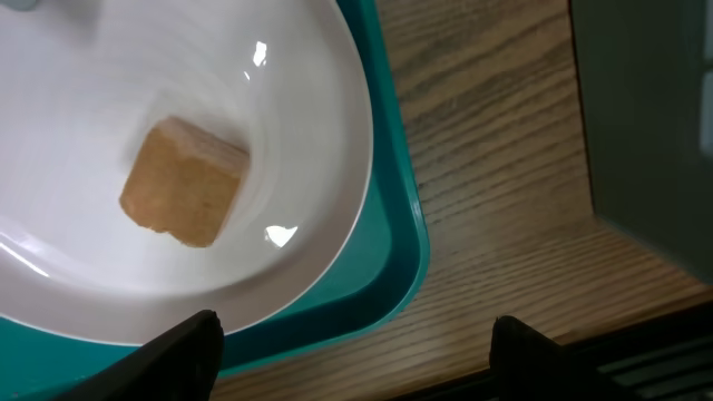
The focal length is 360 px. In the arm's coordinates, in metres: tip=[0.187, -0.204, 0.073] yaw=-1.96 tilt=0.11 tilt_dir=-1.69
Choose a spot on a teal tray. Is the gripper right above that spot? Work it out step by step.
Teal tray: pixel (364, 290)
Spot straight below the gripper: (340, 216)
Offset right in the image ≈ 0.013 m
Offset up in the image ≈ -0.051 m
Image right, in the arm's axes = (cos(yaw), sin(yaw)) = (cos(-1.96), sin(-1.96)) = (-0.379, -0.925)
Image up, in the arm's axes = (-sin(yaw), cos(yaw)) = (0.925, -0.379)
Move = offset right × image right + offset up × image up = 0.013 × (-0.379, -0.925) + (-0.051) × (0.925, -0.379) = (-0.052, 0.007) m
Target = tip + move = (0.187, -0.204) + (-0.052, 0.007) = (0.135, -0.197) m
Length of the move = √((-0.052)² + 0.007²) = 0.052 m
Lined up (within 0.02 m)? 0.052 ≥ 0.02, so no
